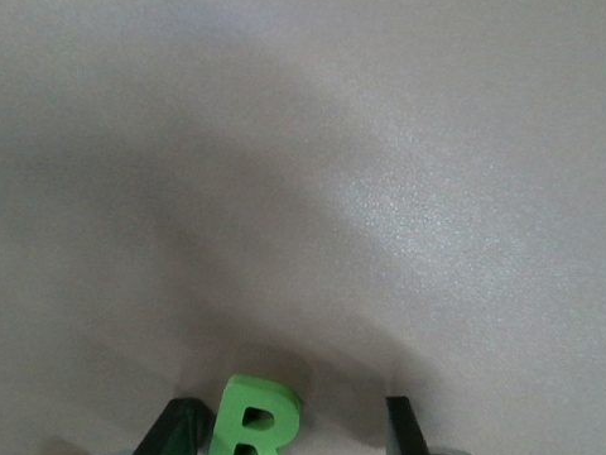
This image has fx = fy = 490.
The z-distance from the camera to the spot at pixel column 398, row 264 is 14.9 cm.
The z-distance from the camera to the spot at pixel column 70, row 432 is 15.3 cm.
The z-distance from the camera to the spot at pixel column 57, row 434 is 15.3 cm.
The z-distance from the camera to the spot at pixel column 33, row 377 is 15.1 cm.
The z-distance from the camera to the spot at pixel column 52, row 440 is 15.3 cm.
The z-distance from the camera to the spot at pixel column 398, row 82 is 14.4 cm.
Between the spot at pixel column 567, row 97 and the spot at pixel column 52, row 440, the distance is 19.0 cm.
